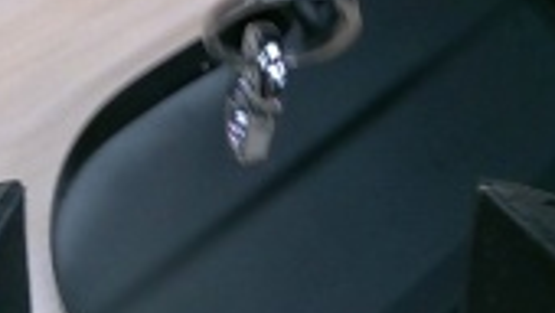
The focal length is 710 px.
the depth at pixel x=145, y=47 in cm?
Around 32.3 centimetres.
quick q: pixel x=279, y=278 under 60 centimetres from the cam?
Yep.
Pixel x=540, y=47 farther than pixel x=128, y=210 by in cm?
Around 8.9 centimetres.
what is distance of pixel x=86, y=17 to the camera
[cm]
Around 32.1 centimetres.
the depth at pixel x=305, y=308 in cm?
Around 29.3 centimetres.
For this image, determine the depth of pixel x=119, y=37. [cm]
Around 32.2 centimetres.
